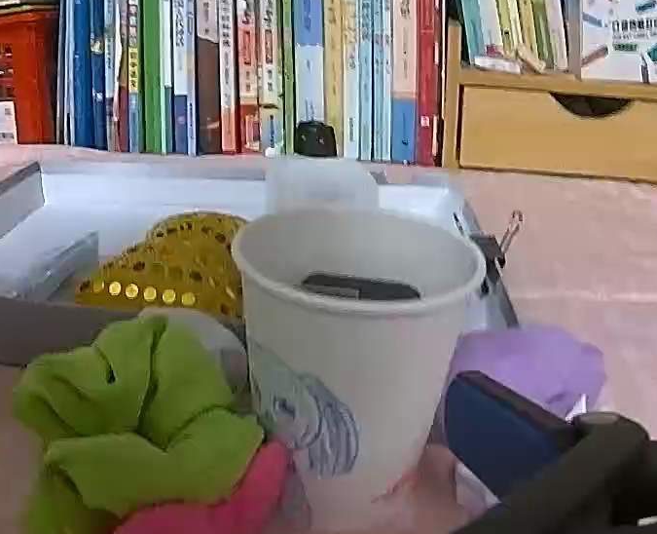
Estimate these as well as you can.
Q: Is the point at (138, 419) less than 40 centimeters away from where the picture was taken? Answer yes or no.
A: Yes.
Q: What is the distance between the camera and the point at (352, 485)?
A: ~0.217 meters.
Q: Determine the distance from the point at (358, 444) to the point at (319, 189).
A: ~0.248 meters.
